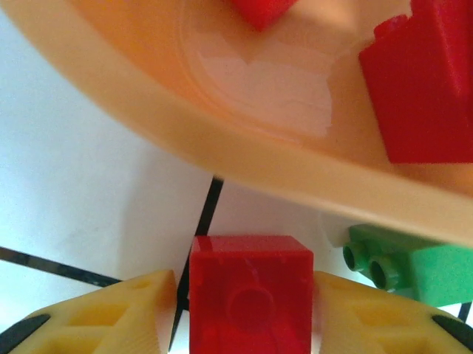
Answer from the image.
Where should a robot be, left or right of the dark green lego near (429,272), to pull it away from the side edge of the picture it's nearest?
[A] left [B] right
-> [A] left
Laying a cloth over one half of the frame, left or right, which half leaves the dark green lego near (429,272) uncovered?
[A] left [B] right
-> [A] left
